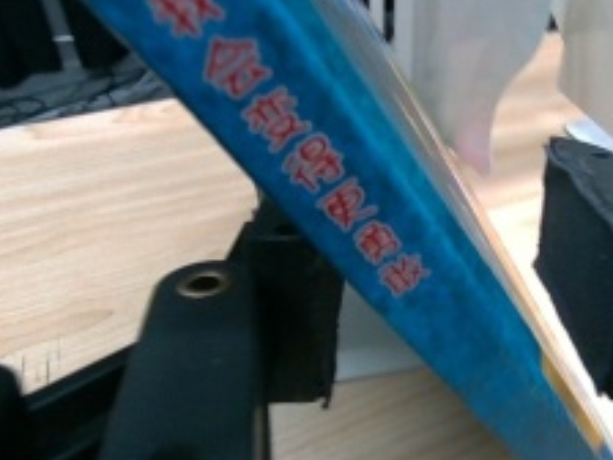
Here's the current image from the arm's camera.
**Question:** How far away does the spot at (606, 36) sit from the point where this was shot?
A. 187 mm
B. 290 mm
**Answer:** B

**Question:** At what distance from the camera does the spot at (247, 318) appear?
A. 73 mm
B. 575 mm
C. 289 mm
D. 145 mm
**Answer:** A

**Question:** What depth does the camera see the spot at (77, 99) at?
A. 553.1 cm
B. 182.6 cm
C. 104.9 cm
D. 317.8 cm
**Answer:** B

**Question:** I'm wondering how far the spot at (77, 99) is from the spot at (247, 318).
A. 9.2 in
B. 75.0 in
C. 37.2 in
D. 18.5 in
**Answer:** B

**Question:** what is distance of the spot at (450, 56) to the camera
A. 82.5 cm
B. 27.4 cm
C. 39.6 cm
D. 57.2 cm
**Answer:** B

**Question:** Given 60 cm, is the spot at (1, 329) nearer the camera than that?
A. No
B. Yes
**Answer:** B

